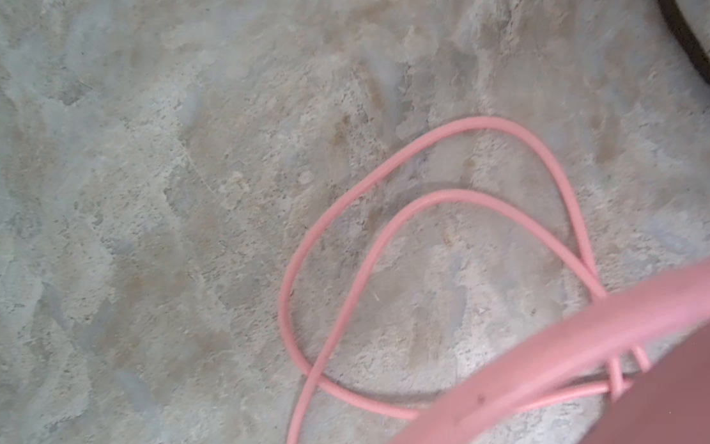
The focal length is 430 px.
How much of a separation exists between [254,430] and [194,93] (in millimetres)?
133

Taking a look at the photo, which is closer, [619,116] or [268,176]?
[619,116]

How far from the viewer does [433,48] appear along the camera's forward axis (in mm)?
168

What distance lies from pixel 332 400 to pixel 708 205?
0.509 feet

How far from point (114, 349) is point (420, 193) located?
0.145 m

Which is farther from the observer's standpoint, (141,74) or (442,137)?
(141,74)

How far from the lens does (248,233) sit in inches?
7.12

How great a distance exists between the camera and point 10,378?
0.665ft

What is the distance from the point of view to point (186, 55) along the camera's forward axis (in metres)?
0.191

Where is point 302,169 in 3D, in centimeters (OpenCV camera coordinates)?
(-2.0, -1.9, 17.7)

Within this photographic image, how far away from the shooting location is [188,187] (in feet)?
0.617

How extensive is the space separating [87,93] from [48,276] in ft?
0.251

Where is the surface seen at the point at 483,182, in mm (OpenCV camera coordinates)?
(49, -13, 161)

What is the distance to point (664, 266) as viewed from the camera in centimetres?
14.5

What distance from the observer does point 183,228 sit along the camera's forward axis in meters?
0.187

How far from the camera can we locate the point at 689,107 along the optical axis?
146 millimetres

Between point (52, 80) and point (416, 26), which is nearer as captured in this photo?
point (416, 26)
